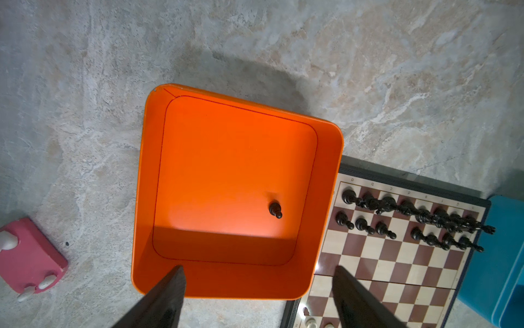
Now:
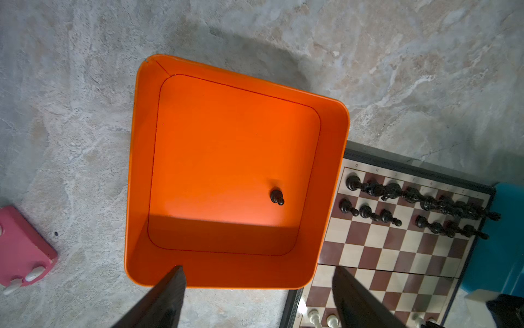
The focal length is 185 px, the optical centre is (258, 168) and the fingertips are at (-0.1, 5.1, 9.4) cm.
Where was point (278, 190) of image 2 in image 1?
[277, 203]
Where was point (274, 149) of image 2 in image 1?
[273, 164]
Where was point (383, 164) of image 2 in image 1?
[378, 178]
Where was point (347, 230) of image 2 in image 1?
[343, 242]
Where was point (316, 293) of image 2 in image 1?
[313, 302]
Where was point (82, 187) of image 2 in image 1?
[92, 200]
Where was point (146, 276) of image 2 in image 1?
[149, 284]
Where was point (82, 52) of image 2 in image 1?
[94, 76]
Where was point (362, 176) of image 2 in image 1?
[357, 190]
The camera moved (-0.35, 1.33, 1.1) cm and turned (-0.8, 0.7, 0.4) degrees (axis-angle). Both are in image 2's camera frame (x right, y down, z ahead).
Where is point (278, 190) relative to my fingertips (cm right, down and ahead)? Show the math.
In image 1: (277, 203)
Lens distortion: small, but non-square pixels can throw off triangulation
Estimated depth ≈ 23.0 cm
Right of the camera ≈ 2.5 cm
Down from the camera ≈ 2.5 cm
From the fingertips = (right, down, depth) − fingertips = (2.5, 2.5, 23.0) − (-0.1, 5.1, 9.4) = (2.6, -2.6, 13.6) cm
Is that point where the fingertips would close? no
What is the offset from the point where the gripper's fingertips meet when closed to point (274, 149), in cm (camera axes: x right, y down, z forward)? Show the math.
In image 1: (273, 164)
Lens distortion: small
Without the rotation = (273, 164) rotated by (0.8, -0.7, -0.4) degrees = (271, 161)
Disparity in y = 161 − 149 = 12 px
Pixels from centre = 161 − 168 = -7 px
Depth = (focal length × move down − pixels from centre × move ahead) / disparity = (185 × 1.33 − (-7) × 1.1) / 12 = (246.05 − (-7.7)) / 12 = 253.75 / 12 = 21.1 cm
Right of the camera = (x − centre x) × depth / focal length = (274 − 258) × 21.1 / 185 = 1.8 cm
Down from the camera = (y − centre y) × depth / focal length = (149 − 168) × 21.1 / 185 = -2.2 cm
From the fingertips = (right, down, depth) − fingertips = (1.8, -2.2, 21.1) − (-0.1, 5.1, 9.4) = (1.9, -7.3, 11.7) cm
Is that point where the fingertips would close? no
